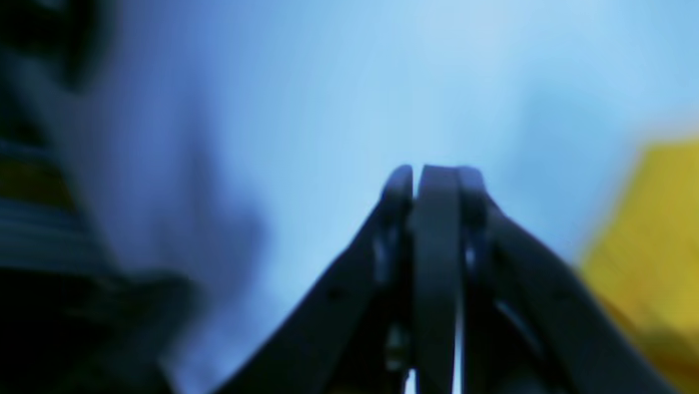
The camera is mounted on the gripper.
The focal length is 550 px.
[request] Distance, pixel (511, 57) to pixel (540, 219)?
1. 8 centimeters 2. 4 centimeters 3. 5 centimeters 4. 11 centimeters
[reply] 1
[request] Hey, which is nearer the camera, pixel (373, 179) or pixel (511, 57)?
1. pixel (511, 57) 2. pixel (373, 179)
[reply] 1
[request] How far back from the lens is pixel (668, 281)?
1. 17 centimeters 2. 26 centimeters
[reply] 1
